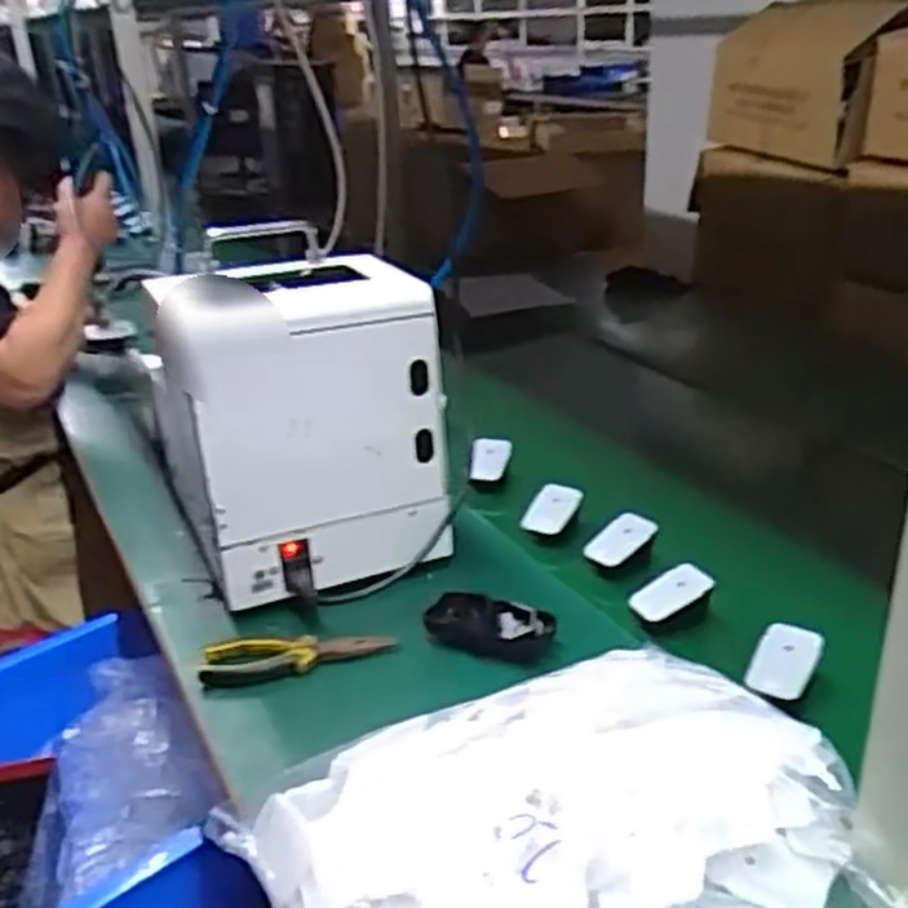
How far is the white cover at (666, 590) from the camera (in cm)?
85.2
